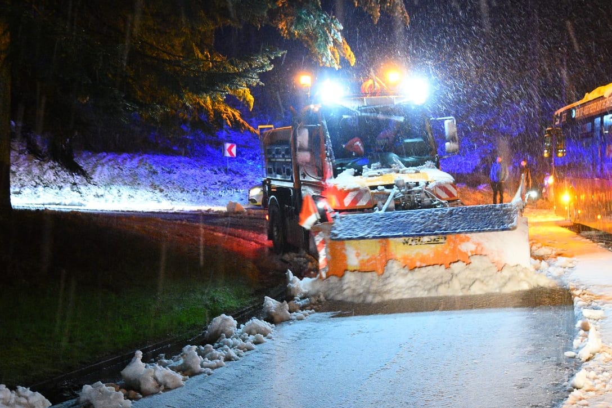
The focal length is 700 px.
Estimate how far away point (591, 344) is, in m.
6.645
